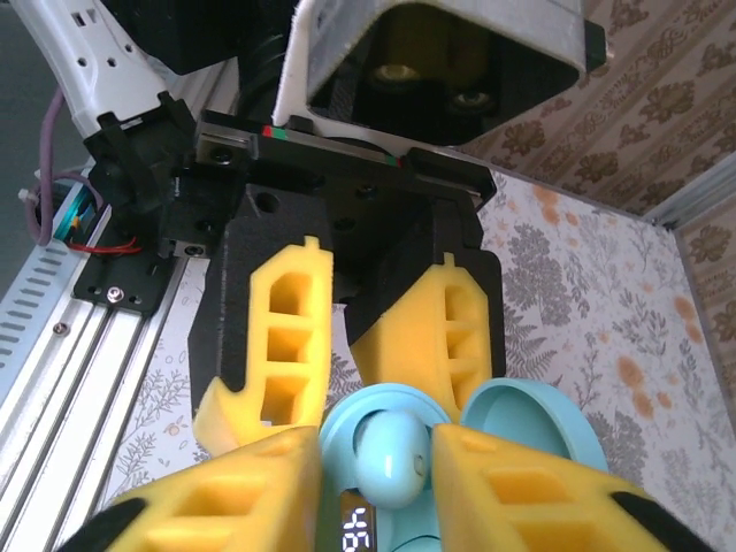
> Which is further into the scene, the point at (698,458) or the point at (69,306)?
point at (698,458)
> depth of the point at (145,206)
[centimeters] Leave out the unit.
35.2
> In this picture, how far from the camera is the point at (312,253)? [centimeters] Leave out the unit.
11.5
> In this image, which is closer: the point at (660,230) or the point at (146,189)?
point at (146,189)
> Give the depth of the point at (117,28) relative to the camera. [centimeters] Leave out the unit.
31.5
